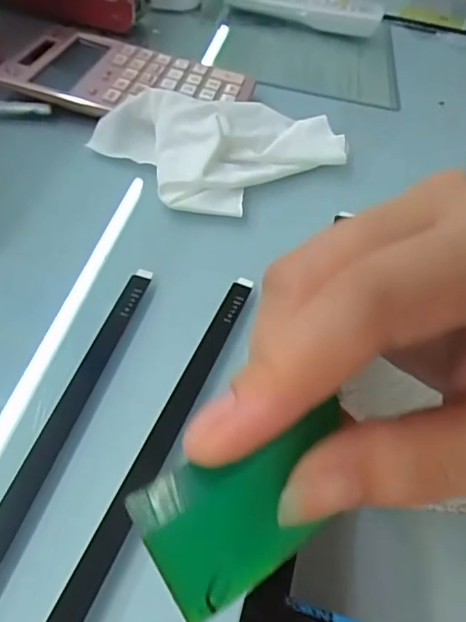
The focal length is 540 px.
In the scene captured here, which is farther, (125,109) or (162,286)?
(125,109)

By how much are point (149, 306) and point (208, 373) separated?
48 mm

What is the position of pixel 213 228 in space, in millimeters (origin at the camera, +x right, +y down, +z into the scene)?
(-12, -49, 318)

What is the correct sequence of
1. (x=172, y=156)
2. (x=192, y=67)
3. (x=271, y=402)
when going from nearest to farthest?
1. (x=271, y=402)
2. (x=172, y=156)
3. (x=192, y=67)

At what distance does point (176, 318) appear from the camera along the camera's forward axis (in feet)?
0.88

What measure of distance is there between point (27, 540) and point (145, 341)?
0.324ft

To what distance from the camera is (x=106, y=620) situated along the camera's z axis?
174 millimetres

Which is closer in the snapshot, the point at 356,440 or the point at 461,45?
the point at 356,440

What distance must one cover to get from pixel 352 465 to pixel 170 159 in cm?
27.4

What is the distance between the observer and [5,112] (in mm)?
367

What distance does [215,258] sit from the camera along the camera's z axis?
296 millimetres

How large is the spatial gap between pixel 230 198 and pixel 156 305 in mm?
99

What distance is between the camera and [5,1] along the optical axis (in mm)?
490

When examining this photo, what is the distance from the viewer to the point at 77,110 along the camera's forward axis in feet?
1.23

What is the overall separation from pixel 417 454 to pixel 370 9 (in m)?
0.54

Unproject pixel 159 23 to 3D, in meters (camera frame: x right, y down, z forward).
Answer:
(-0.078, -0.303, 0.566)

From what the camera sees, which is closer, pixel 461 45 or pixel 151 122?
pixel 151 122

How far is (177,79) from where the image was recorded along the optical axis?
1.339 feet

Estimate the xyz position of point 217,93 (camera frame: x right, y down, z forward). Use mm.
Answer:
(-12, -163, 405)

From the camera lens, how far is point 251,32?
563 millimetres

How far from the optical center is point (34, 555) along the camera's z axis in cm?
18.6

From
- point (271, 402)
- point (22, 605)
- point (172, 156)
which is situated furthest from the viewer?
point (172, 156)

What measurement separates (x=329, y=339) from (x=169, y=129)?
11.07 inches
